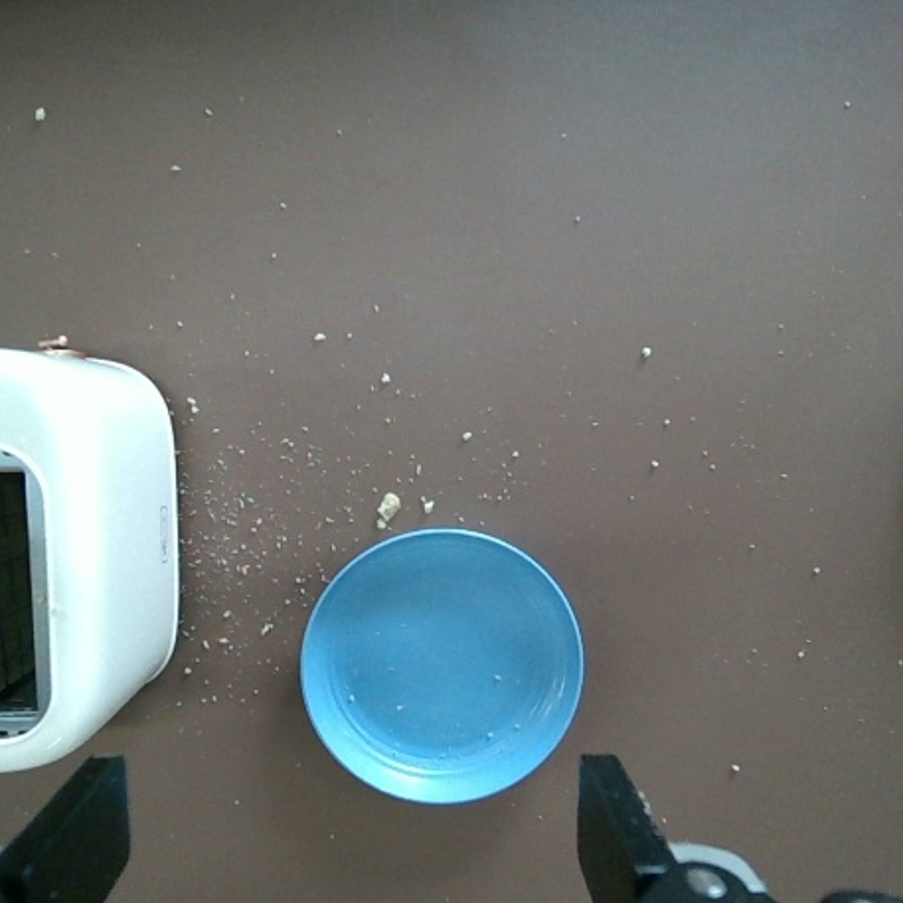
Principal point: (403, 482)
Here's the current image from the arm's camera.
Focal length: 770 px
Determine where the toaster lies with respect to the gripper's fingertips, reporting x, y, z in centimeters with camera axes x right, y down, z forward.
(-16.8, -7.9, 21.5)
